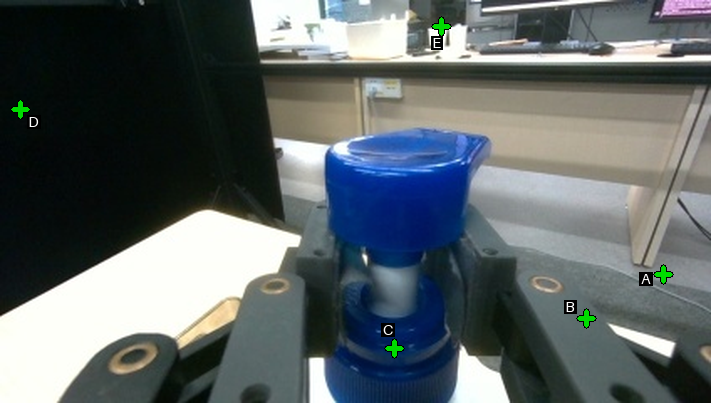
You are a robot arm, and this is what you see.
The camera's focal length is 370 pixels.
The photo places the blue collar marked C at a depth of 8.2 cm.
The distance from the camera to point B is 6.1 cm.
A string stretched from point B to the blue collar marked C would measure 3.9 cm.
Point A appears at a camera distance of 132.3 cm.
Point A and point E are 139.4 cm apart.
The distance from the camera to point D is 101.4 cm.
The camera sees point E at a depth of 176.3 cm.
